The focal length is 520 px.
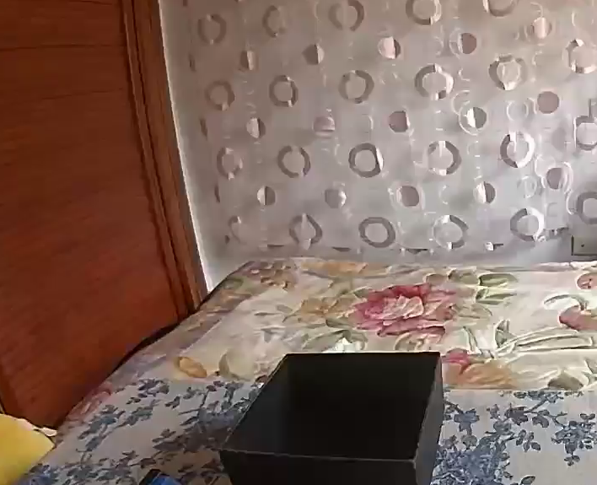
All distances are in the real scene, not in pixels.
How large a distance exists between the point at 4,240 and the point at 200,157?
1573 mm

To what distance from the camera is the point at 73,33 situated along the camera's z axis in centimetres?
116.6

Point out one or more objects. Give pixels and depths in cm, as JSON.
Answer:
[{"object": "empty black box", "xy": [341, 439], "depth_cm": 37.5}]

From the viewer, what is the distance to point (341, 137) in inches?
88.21

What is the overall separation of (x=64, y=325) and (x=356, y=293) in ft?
2.57

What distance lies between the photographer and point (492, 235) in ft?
6.97

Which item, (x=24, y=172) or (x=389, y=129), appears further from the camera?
(x=389, y=129)

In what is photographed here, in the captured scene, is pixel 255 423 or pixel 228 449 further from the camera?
pixel 255 423

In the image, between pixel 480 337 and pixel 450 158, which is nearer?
pixel 480 337

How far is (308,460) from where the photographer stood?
287 mm

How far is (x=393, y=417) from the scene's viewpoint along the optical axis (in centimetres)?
38.3

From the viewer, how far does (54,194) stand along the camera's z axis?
1126 millimetres

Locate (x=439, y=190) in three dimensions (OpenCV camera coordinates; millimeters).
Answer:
(592, -232, 2156)

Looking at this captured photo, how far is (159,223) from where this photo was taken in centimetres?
150.4

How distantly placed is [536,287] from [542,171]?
0.92 meters

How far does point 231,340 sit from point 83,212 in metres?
0.49

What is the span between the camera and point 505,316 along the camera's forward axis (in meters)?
1.15

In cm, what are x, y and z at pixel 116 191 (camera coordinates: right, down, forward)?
(-49.1, -15.0, 134.3)
